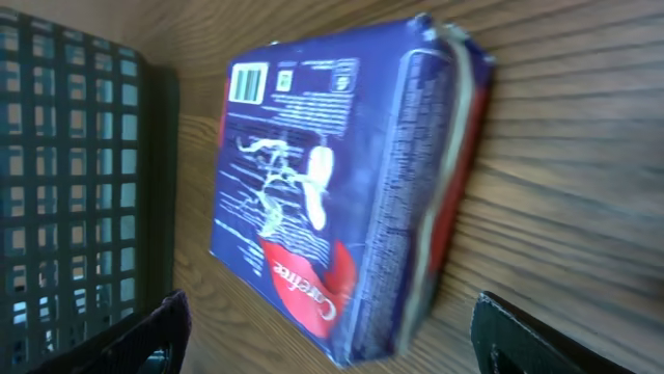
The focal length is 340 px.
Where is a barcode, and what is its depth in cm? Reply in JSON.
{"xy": [250, 73], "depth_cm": 16.0}
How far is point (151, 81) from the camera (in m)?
0.378
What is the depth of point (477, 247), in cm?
13.9
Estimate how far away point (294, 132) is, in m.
0.138
